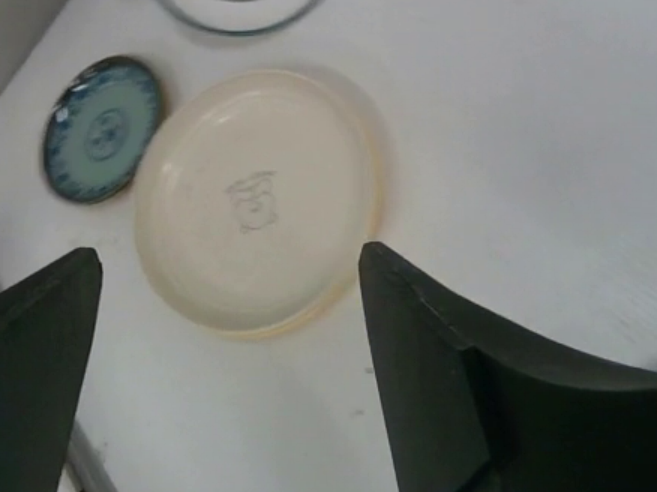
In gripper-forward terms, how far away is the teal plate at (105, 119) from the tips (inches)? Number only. 13.0
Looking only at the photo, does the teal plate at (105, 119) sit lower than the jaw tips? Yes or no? No.
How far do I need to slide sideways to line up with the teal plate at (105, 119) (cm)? left 13.2
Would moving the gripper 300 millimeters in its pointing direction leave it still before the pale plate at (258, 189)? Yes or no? No.
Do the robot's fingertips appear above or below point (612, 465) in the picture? Above.
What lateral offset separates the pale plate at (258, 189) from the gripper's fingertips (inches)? right 0.5
